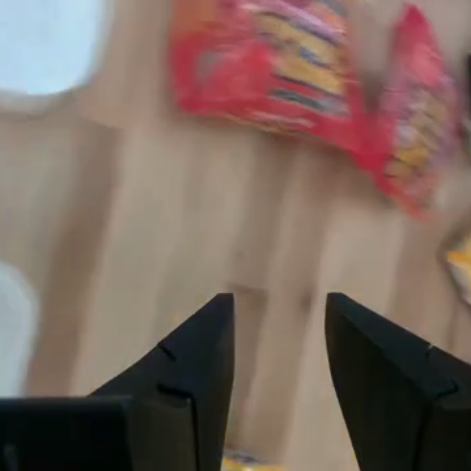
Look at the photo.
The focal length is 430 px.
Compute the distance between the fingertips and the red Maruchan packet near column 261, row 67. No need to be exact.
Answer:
Around 201 mm.
